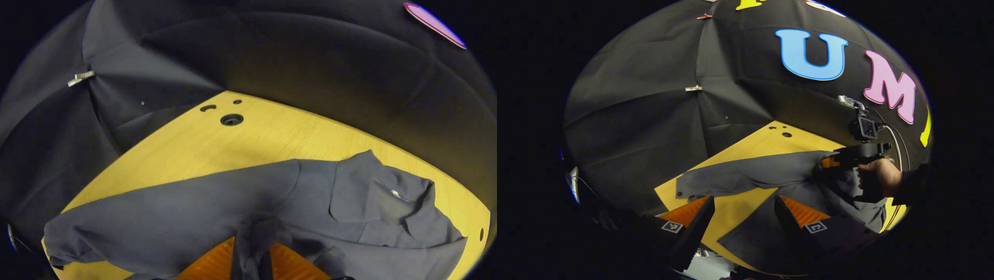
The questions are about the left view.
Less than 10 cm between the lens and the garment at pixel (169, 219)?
No
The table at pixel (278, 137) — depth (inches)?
14.0 in
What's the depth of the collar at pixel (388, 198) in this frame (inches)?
7.8 in
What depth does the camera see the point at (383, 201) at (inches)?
7.7 in
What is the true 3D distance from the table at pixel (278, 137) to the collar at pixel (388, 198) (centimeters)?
24.7 cm
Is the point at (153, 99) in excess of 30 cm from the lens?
Yes
